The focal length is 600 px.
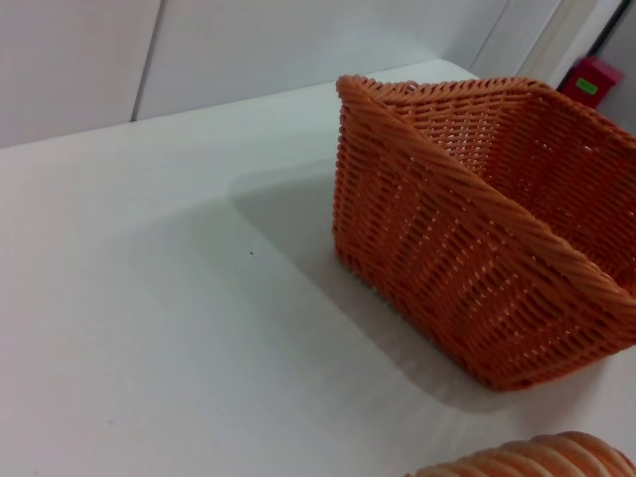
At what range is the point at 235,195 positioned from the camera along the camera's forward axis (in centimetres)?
37.2

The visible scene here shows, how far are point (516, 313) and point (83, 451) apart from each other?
18.6cm

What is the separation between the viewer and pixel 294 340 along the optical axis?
0.291m

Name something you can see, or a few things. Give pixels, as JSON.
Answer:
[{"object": "bread", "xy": [538, 459]}]

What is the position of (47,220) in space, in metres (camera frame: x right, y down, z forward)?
(-0.126, -0.010, 0.292)

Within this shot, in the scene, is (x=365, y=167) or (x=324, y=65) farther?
(x=324, y=65)

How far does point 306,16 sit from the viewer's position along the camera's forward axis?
0.485 meters

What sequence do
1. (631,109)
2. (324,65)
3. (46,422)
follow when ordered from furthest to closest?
(631,109), (324,65), (46,422)

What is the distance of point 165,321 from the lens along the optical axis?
268 millimetres

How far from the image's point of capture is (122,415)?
224 millimetres

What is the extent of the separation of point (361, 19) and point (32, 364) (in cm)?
44.7

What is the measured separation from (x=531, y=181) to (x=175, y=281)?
1.089 ft

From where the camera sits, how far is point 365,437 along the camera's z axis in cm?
26.0

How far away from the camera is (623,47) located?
2351 mm

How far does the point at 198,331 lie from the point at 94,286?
0.162ft

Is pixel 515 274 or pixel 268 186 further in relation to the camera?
pixel 268 186

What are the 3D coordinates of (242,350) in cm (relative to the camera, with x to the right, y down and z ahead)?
(-3.1, 4.9, 27.3)

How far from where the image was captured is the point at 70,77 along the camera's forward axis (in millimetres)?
333
